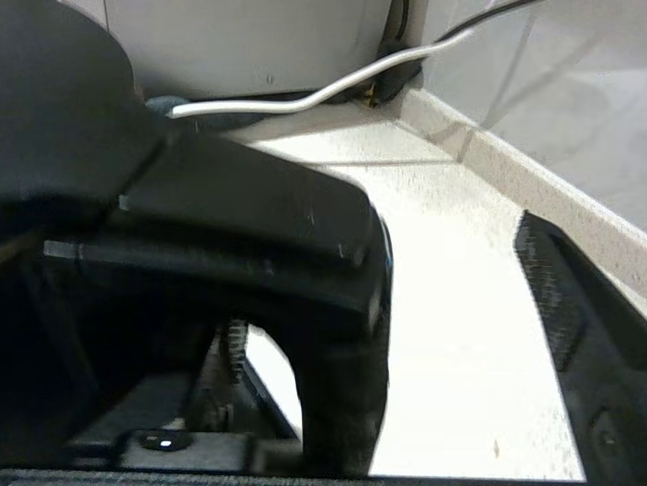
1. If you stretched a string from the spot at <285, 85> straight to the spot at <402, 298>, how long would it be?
309 mm.
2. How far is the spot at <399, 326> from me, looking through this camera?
313 mm.
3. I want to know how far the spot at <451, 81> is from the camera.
525 mm.
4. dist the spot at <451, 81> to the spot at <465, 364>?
371 mm.
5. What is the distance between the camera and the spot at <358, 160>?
491 mm.
